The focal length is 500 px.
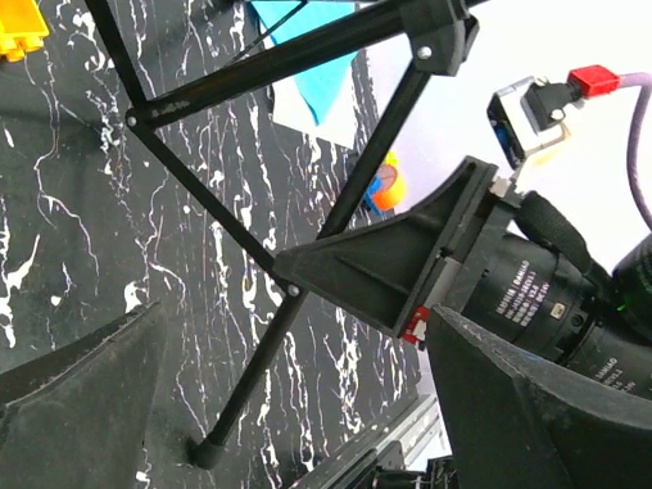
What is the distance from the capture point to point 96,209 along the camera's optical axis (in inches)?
12.60

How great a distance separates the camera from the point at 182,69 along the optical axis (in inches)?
16.56

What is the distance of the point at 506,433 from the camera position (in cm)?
9.4

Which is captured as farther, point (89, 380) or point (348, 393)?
point (348, 393)

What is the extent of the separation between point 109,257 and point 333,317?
316mm

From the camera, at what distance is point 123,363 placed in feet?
0.369

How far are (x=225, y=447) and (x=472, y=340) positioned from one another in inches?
12.94

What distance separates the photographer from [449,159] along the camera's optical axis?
2.725ft

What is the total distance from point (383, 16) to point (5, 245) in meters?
0.231

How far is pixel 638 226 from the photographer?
705mm

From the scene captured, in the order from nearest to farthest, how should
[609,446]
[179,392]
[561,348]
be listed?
[609,446]
[561,348]
[179,392]

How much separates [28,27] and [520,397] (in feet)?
1.001

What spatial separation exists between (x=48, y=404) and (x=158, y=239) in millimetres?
298

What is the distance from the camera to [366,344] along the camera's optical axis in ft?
2.170

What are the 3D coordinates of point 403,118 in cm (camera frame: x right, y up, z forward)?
(4.0, 6.5, 26.4)

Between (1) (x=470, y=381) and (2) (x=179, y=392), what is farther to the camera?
(2) (x=179, y=392)

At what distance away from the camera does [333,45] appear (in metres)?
0.265

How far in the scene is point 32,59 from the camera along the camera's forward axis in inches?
11.66

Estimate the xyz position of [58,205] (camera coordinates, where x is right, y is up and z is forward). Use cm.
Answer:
(-16.2, 2.3, 29.5)

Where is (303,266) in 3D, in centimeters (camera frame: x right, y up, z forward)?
(-1.3, -1.2, 28.2)

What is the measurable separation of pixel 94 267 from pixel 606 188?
687 millimetres

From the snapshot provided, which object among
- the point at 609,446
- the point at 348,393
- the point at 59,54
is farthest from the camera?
the point at 348,393

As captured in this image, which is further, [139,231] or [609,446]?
[139,231]
